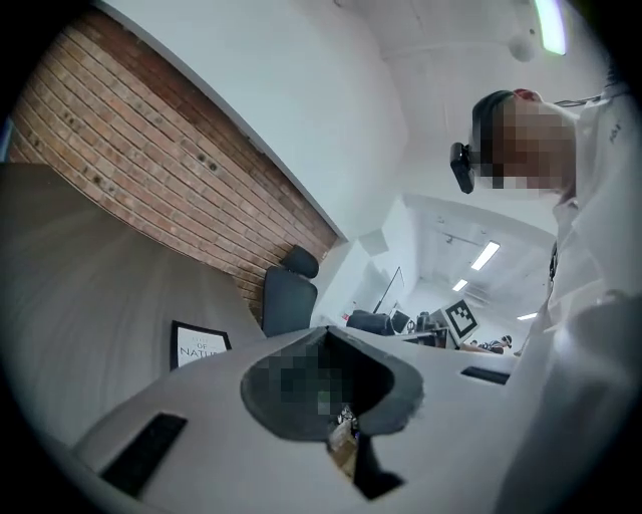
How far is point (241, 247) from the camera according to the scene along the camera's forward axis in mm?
831

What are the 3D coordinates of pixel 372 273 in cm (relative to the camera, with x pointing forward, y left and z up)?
(187.3, -63.1, -26.0)

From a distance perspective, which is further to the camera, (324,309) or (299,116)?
(324,309)

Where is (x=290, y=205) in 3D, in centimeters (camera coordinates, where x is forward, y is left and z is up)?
(97.0, 21.8, 31.9)

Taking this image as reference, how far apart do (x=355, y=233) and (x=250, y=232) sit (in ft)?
2.791

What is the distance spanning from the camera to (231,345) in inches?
13.63

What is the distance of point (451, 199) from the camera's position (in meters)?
1.037

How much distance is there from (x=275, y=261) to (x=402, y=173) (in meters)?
1.560

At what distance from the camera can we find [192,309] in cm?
35.9

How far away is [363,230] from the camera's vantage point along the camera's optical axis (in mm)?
1275

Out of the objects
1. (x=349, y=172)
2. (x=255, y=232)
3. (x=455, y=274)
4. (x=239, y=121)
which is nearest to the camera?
(x=239, y=121)

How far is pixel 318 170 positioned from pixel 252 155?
1.273ft

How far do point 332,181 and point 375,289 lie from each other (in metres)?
1.732

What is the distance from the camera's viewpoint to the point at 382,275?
2197 mm

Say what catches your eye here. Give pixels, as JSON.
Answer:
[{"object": "brick wall", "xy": [150, 161]}]

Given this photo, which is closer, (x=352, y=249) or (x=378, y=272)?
(x=352, y=249)

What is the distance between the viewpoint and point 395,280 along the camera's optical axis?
2459mm

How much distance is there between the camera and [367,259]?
63.87 inches
